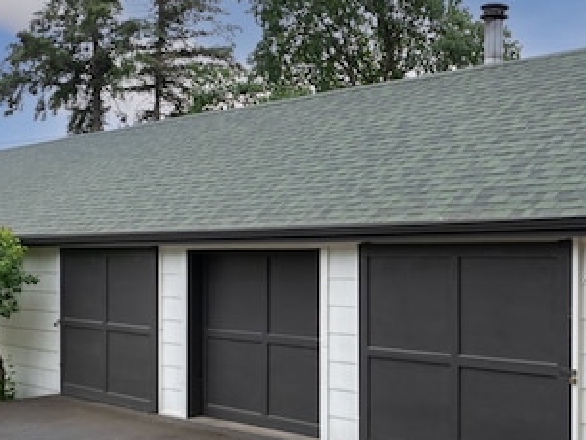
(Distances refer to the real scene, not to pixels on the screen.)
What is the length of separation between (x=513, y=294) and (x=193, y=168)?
21.5 feet

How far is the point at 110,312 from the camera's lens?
455 inches

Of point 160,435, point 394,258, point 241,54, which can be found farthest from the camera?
point 241,54

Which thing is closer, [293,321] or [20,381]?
[293,321]

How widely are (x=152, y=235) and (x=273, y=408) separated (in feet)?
8.98

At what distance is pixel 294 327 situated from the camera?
9.21 m

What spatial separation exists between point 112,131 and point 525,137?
11288 millimetres

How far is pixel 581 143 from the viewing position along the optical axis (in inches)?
294

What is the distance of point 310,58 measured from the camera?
112 ft

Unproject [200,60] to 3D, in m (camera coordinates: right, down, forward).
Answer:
(-3.88, -6.83, 35.18)

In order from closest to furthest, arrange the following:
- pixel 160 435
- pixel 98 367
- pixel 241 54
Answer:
pixel 160 435 → pixel 98 367 → pixel 241 54

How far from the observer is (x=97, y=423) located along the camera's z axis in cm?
1028

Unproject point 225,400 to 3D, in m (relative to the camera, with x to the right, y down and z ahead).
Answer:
(-0.83, 2.28, 10.08)

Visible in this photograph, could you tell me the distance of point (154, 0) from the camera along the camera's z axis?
35628 mm

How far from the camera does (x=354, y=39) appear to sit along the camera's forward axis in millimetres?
34361

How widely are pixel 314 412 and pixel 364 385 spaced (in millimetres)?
1014

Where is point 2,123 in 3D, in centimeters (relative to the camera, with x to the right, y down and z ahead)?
(-1256, -415, 3659)

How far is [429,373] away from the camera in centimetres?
761

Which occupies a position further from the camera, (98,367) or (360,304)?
(98,367)

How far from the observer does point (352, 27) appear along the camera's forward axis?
3445 centimetres

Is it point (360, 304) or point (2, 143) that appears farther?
point (2, 143)

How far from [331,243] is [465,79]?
139 inches

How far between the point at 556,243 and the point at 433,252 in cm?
133
